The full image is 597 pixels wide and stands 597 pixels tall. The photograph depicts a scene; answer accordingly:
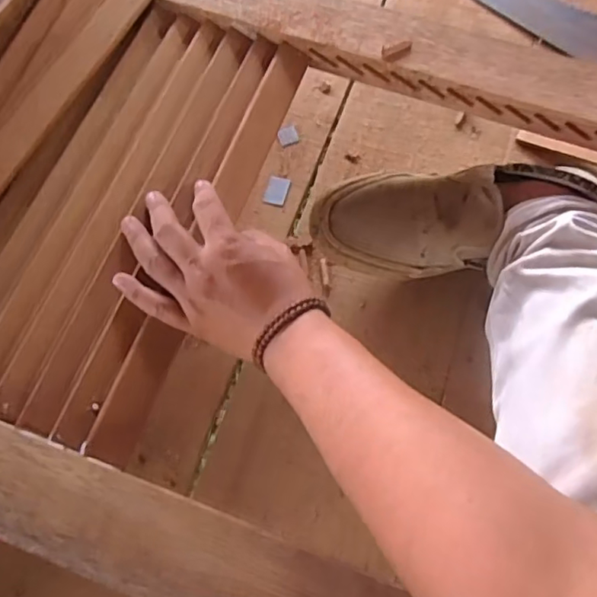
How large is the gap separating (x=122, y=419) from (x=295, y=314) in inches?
5.72

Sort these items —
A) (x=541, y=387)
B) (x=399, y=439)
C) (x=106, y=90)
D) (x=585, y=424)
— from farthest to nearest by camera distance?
(x=106, y=90), (x=541, y=387), (x=585, y=424), (x=399, y=439)

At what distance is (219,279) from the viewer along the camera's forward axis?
0.400m

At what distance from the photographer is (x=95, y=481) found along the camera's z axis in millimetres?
375

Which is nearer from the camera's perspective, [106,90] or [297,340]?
[297,340]

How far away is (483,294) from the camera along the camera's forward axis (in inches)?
21.92

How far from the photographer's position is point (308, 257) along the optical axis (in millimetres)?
598

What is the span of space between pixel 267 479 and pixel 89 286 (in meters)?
0.229

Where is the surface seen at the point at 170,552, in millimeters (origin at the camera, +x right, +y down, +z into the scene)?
(-79, 155, 361)

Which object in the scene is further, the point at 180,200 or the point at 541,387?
the point at 180,200

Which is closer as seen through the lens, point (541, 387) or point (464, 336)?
point (541, 387)

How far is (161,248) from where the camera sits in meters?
0.417

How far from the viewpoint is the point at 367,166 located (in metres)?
0.634

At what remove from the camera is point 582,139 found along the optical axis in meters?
0.483

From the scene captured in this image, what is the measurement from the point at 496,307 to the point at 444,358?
0.098 m

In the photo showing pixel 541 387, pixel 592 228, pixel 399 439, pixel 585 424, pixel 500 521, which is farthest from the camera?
pixel 592 228

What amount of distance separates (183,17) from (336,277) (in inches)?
11.36

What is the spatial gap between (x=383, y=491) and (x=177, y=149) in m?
0.332

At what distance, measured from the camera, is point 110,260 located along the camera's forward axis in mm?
438

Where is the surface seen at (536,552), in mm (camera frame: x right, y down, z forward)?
(91, 96, 223)

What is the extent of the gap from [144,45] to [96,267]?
0.221 meters

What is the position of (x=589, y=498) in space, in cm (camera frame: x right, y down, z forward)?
(15.4, 10.5, 30.8)

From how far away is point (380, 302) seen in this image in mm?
579
